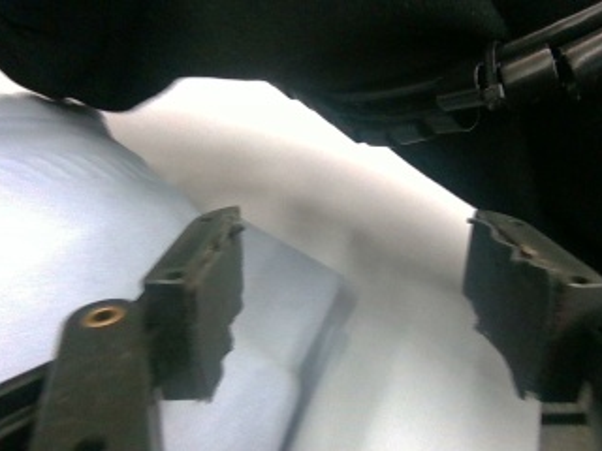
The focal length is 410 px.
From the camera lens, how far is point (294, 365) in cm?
17.0

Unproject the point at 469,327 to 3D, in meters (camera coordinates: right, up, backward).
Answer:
(0.087, -0.053, -0.205)

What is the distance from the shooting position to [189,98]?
1.011 ft

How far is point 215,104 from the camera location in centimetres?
30.9

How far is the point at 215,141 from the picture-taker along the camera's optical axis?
27.6cm

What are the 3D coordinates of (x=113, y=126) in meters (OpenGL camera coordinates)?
(-0.121, 0.064, -0.268)

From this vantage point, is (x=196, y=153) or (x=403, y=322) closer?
(x=403, y=322)

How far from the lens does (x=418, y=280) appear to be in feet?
0.728

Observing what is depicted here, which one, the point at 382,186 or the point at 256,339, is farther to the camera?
the point at 382,186

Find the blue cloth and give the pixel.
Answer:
(34,215)

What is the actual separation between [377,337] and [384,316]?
13mm

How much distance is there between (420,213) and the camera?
0.861 ft

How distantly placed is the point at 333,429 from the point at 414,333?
6.4 centimetres

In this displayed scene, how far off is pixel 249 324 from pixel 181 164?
4.82 inches

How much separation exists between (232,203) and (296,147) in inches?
3.00

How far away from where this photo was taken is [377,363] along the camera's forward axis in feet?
0.602

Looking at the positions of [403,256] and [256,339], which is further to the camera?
[403,256]

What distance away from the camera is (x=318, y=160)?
11.14 inches
